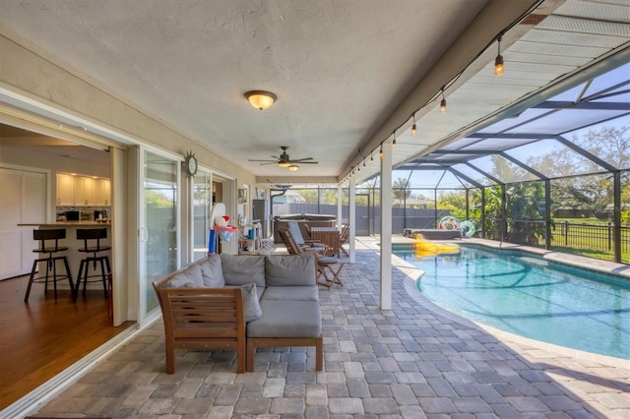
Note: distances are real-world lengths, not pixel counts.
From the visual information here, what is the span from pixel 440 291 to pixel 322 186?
27.3ft

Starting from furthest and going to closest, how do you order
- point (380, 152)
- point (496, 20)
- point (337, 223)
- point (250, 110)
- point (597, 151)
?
point (337, 223), point (597, 151), point (380, 152), point (250, 110), point (496, 20)

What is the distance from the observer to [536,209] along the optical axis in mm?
9055

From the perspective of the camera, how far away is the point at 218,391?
203 cm

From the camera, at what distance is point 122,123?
2.82 m

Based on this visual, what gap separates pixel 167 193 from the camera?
3.73 meters

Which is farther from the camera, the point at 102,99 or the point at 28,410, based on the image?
the point at 102,99

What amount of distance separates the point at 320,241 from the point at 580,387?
5.87 m

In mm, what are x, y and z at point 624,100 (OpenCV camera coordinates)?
(4513, -1586, 4027)

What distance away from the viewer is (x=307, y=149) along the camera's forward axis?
545 centimetres

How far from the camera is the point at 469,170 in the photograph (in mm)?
10688

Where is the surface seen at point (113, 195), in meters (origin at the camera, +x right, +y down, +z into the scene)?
(-2.20, -0.16, 3.02)

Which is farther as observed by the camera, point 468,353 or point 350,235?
point 350,235

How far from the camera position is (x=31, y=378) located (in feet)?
7.06

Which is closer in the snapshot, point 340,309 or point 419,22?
point 419,22

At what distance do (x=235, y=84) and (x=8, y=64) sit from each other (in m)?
1.46

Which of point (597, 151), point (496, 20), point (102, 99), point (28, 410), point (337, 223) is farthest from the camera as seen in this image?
point (337, 223)

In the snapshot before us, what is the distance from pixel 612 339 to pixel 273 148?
18.4 feet

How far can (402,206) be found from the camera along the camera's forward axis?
12820mm

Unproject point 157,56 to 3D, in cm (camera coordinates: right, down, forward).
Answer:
(-117, -113, 204)

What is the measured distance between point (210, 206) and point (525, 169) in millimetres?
9530

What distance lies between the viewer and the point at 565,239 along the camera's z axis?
829 centimetres

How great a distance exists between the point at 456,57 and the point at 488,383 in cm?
242
